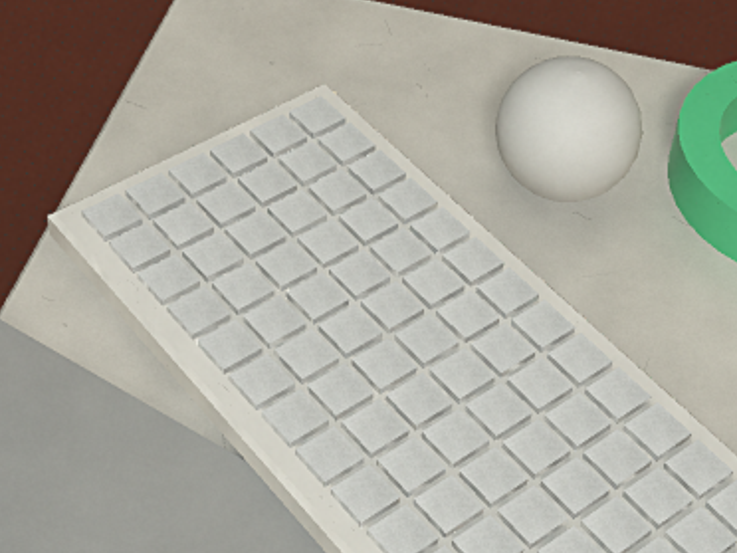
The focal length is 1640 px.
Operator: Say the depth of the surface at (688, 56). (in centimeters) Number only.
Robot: 166.9
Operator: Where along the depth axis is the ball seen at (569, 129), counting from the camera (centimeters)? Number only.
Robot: 61.0
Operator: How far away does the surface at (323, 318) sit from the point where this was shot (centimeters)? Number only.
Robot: 58.2
